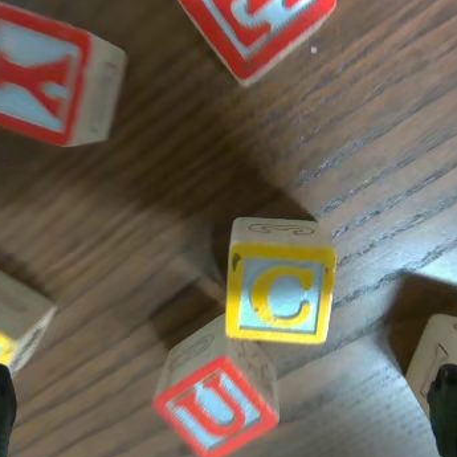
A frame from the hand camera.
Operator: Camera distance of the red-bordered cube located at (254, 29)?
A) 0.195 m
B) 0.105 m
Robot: B
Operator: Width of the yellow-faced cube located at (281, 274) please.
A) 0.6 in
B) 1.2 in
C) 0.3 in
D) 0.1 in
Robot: B
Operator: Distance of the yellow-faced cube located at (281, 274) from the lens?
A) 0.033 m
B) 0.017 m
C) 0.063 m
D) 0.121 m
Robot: D
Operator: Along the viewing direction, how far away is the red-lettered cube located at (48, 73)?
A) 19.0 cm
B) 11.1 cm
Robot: B
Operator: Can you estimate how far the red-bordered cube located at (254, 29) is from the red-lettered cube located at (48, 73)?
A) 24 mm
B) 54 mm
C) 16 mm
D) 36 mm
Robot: B
